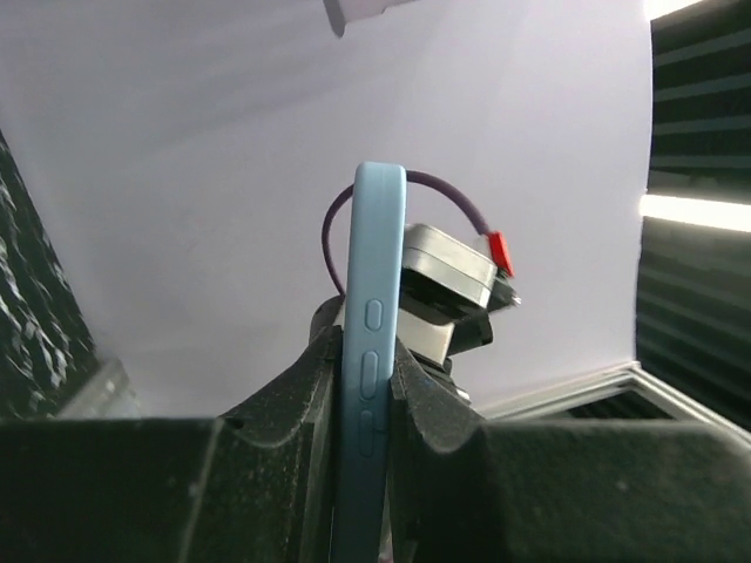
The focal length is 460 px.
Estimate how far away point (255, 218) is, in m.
0.714
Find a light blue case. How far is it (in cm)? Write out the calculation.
Location: (379, 198)
Opposite edges: (341, 361), (393, 365)
Size in the image = √((393 - 341)² + (365 - 361)²) = 52 px
True size ≈ 1.2 cm
Distance = focal length · true size / size in the image = 460 · 1.2 / 52 = 10.6 cm
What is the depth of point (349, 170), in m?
0.706
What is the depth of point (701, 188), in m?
2.071
